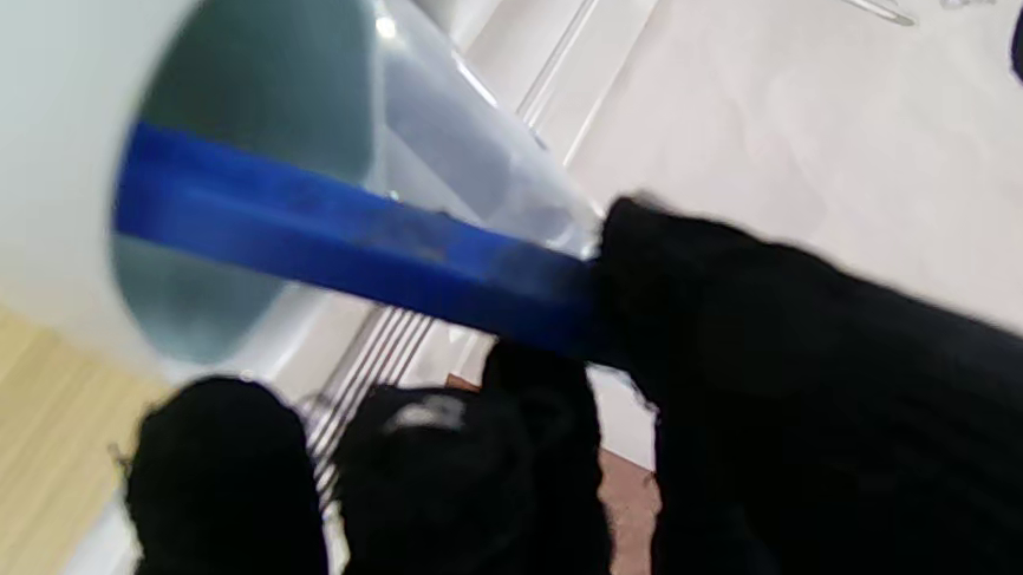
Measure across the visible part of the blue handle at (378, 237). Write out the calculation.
True span: about 1.4 cm
Edge pixels: (361, 296), (390, 201)
Span in pixels = sqrt((390 - 361)^2 + (296 - 201)^2) = 99 px
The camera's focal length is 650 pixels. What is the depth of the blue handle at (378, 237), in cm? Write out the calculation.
Distance = focal length * true span / span in pixels = 650 * 1.4 / 99 = 9.2 cm
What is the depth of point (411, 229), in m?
0.09
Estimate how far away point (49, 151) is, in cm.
6.5
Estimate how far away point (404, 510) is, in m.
0.08
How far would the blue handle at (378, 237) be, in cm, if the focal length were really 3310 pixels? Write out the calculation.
Distance = focal length * true span / span in pixels = 3310 * 1.4 / 99 = 46.8 cm
